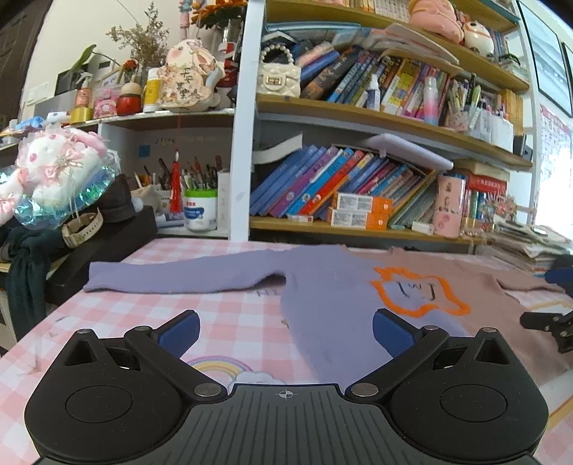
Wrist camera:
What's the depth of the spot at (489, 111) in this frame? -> 53.3 cm or so.
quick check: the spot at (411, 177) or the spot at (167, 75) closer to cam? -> It's the spot at (167, 75).
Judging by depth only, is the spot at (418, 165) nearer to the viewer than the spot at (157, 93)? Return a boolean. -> false
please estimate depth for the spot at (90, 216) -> Estimated at 40.3 cm.
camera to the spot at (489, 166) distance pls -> Looks like 65.9 cm.
